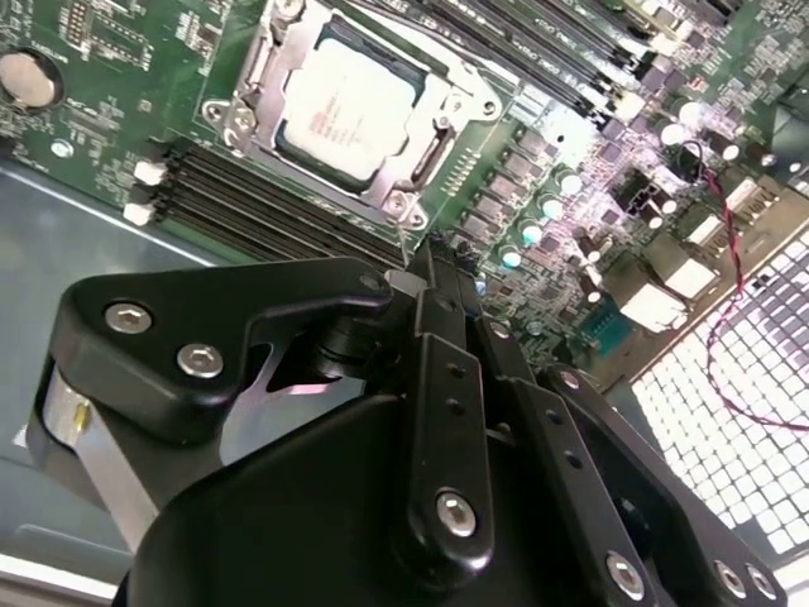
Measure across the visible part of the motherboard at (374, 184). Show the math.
Physical size ≈ 29.9 cm
Edge pixels: (66, 184), (785, 184)
Size in the image = 785 − 66 = 719 px
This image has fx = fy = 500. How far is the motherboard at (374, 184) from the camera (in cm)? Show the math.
Depth = focal length × physical size / size in the image = 500 × 29.9 / 719 = 20.8 cm
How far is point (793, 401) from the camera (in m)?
0.160
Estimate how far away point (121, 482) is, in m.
0.067
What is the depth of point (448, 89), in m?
0.187
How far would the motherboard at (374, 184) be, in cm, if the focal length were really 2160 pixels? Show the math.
Depth = focal length × physical size / size in the image = 2160 × 29.9 / 719 = 89.8 cm
